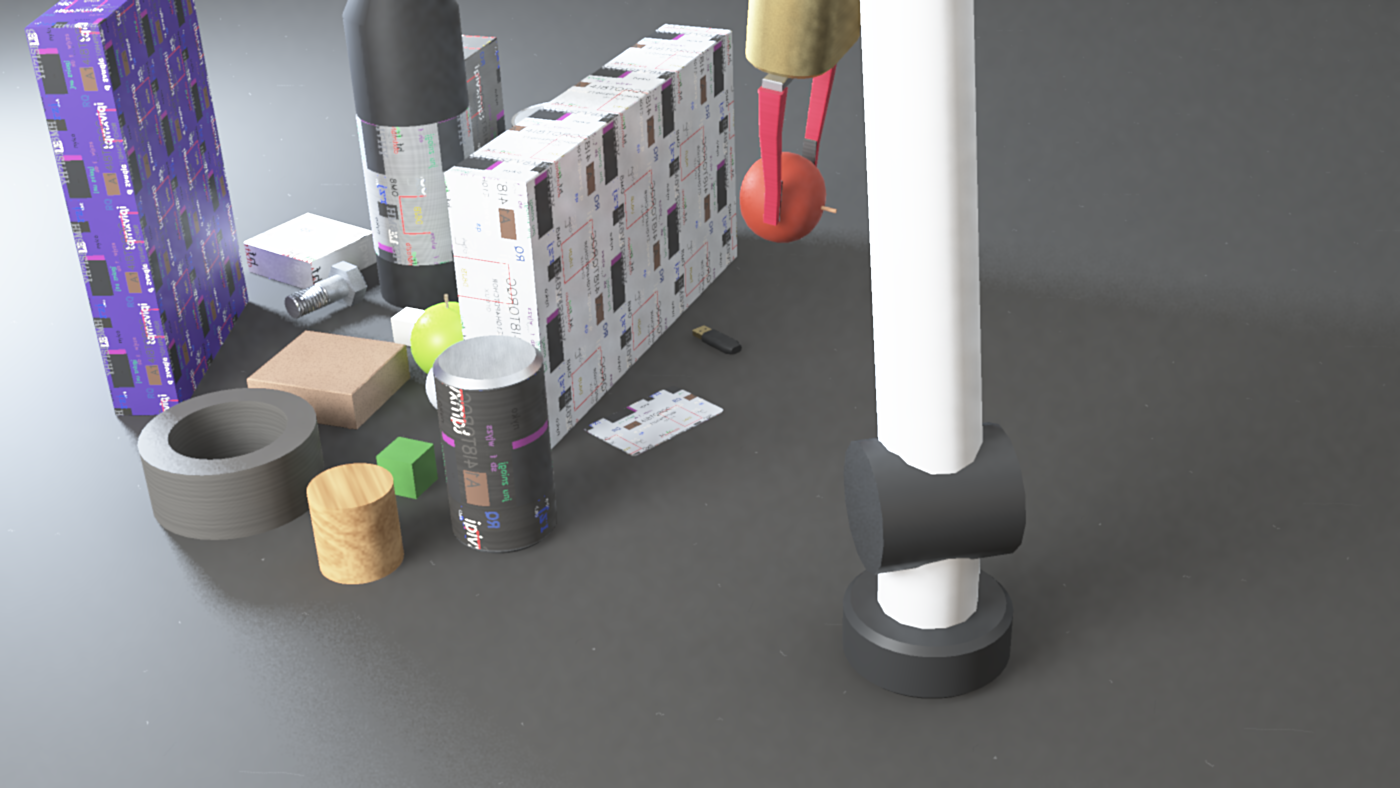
The Euclidean distance from the card @ (653, 420) to the box @ (308, 250) measures 0.39 meters.
The z-distance from the camera to the card @ (653, 420) is 1.15 meters.
As far as I can tell, the can @ (496, 442) is 0.97 meters from the camera.
Of the surface at (645, 705) and the box @ (308, 250), the one farther from the camera is the box @ (308, 250).
